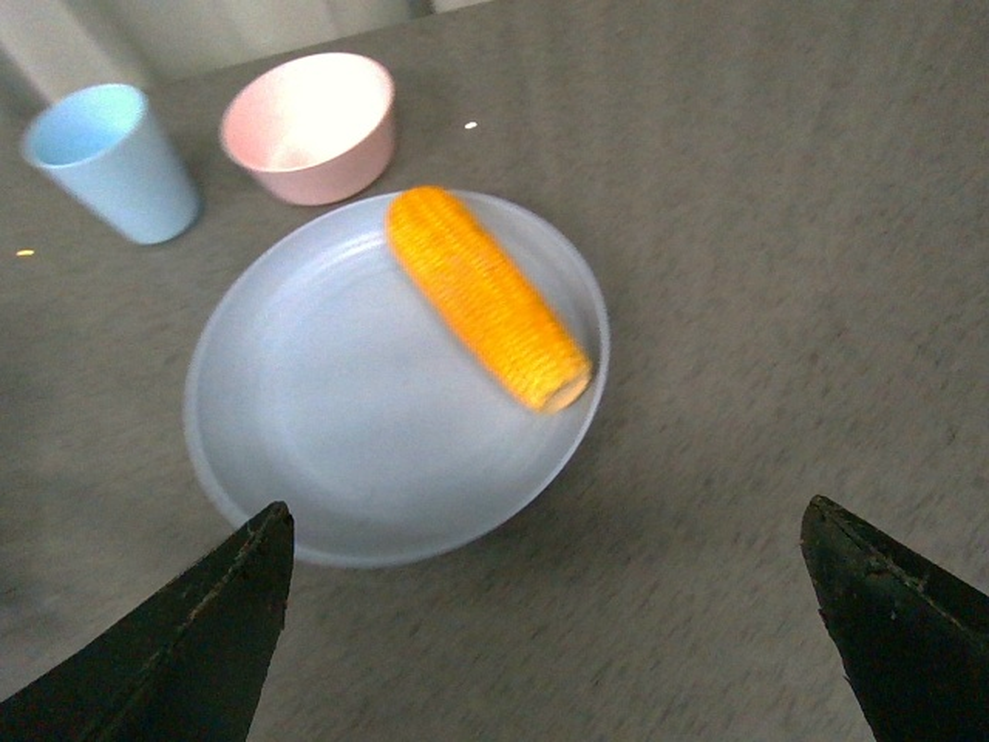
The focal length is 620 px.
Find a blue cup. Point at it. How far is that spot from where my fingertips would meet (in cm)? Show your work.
Where the fingertips would meet: pixel (543, 516), depth ~ 10.0 cm
Blue cup: pixel (90, 139), depth ~ 40.8 cm
Ahead = object depth - fingertip depth = 40.8 - 10.0 = 30.8 cm
Right of the fingertips ~ -27.9 cm
Down from the fingertips ~ -18.2 cm
Straight-line distance = sqrt(ahead**2 + right**2 + down**2) = sqrt(30.8**2 + (-27.9)**2 + (-18.2)**2) = 45.4 cm
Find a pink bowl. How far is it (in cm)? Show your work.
Location: (311, 127)
Edge pixels: (221, 132), (394, 126)
Span in pixels = sqrt((394 - 221)**2 + (132 - 126)**2) = 173 px
Actual span ~ 11.9 cm
Depth = focal length * actual span / span in pixels = 620 * 11.9 / 173 = 42.6 cm
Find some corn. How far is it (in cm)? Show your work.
Location: (452, 258)
Edge pixels: (450, 329), (518, 271)
Span in pixels = sqrt((518 - 450)**2 + (329 - 271)**2) = 89 px
Actual span ~ 4.7 cm
Depth = focal length * actual span / span in pixels = 620 * 4.7 / 89 = 32.7 cm
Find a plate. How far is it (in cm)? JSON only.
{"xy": [337, 402], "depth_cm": 33.9}
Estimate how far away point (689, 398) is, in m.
0.315
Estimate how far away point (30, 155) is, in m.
0.373
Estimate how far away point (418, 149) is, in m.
0.445
